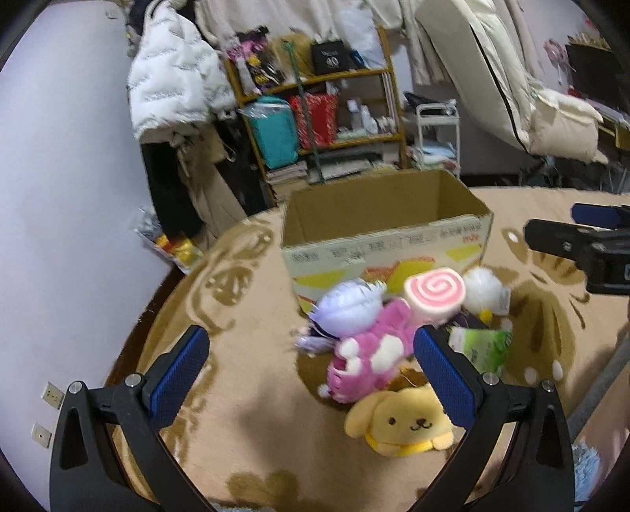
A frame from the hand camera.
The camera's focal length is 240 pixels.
Compute the depth of the pink plush at 366,355 in camera coordinates. Use m.
0.210

From where the camera is, is the yellow dog plush at 398,425 the more distant one compared to point 197,196?
No.

What's the 3D distance the lavender-haired plush at 347,307 to the yellow dog plush at 398,425 (m)?
0.115

Of the lavender-haired plush at 347,307 and point 345,158, which has the smaller depth?
lavender-haired plush at 347,307

What depth does the camera see point 280,403 at (m)?
0.228

does point 359,277 exceed 0.13m in distance from the camera
Yes.

Estimate the distance between the camera and point 247,229. Use m.
0.581

If I drew a straight line from the pink plush at 366,355 to point 165,128, how long would it be (m)?
0.847

